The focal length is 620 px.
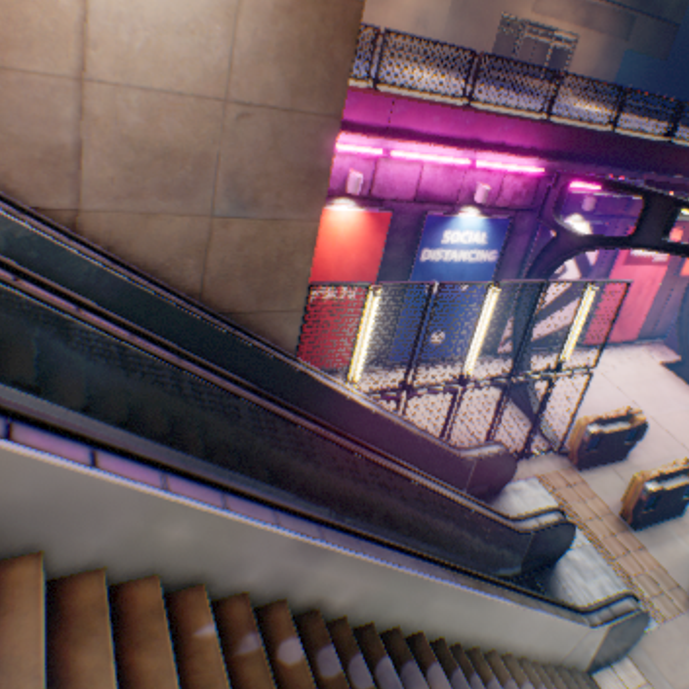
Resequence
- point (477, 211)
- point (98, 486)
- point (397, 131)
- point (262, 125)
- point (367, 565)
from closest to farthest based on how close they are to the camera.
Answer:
point (98, 486) → point (367, 565) → point (262, 125) → point (397, 131) → point (477, 211)

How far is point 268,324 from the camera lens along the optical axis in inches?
383

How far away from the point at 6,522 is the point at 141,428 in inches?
96.5

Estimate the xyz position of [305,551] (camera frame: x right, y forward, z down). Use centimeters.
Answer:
(-27, 575, 172)

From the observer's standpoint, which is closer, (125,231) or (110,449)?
(110,449)

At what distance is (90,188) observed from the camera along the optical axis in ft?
25.3

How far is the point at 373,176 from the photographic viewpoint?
1365 cm

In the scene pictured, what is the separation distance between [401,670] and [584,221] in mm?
13584

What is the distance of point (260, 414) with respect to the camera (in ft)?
24.1

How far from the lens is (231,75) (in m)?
7.44

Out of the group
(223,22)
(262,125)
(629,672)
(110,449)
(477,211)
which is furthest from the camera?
(477,211)

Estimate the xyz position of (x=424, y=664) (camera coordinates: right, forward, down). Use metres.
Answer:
(0.91, 7.03, 3.31)

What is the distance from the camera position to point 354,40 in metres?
7.64

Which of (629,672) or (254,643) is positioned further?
(629,672)

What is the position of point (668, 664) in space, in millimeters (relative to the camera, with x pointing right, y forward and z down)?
(5690, 10891, 5533)

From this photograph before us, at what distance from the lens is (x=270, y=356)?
371 inches

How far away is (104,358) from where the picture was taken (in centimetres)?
623

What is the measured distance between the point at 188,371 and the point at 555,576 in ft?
29.0

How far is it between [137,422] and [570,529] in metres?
8.60

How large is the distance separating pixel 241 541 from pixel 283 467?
259 cm

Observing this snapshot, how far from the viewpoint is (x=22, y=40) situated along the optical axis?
21.7 feet

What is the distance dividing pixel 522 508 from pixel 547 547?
1.65 meters

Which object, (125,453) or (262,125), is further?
(262,125)
